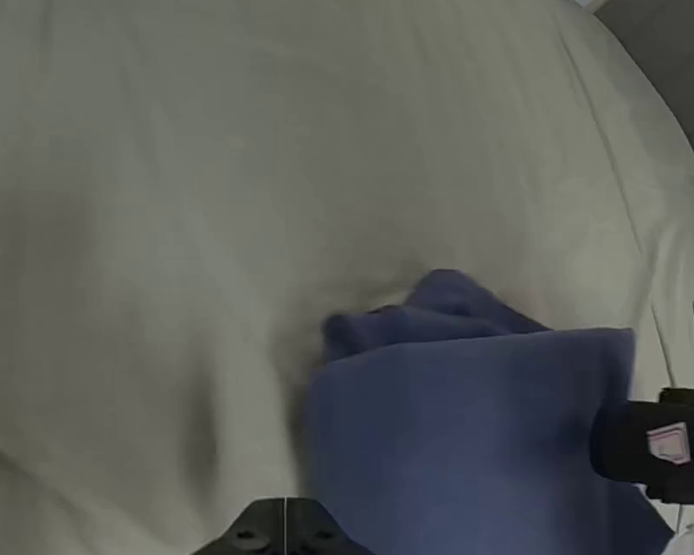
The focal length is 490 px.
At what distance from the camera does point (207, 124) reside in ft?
0.70

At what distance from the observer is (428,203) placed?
0.28 meters

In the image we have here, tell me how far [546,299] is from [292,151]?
0.20 metres

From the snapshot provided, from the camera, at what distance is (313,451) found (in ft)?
0.58

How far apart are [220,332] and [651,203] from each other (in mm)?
637

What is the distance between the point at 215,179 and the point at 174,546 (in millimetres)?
146

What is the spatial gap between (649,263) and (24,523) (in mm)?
604

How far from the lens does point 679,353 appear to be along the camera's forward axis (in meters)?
0.49

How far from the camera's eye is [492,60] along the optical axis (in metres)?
0.45

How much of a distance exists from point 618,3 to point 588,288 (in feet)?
3.70

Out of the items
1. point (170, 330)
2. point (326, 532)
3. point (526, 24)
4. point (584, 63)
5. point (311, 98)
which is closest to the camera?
point (326, 532)

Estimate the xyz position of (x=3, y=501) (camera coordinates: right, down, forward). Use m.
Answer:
(-0.100, 0.067, 0.111)

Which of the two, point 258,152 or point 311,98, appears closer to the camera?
point 258,152

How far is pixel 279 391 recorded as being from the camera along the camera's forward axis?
18.3cm

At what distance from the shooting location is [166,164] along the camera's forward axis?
7.56 inches

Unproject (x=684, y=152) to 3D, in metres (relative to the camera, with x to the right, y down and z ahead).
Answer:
(0.676, -0.246, 0.822)

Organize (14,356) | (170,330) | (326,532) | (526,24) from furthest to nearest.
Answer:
(526,24) → (170,330) → (14,356) → (326,532)

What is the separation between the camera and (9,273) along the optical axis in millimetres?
139

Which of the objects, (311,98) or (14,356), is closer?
(14,356)

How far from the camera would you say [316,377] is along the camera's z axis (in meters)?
0.19

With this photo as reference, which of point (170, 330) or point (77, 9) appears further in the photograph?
point (77, 9)

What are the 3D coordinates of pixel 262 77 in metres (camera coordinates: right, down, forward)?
(-0.043, -0.108, 0.247)

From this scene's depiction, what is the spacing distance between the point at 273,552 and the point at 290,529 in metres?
0.01
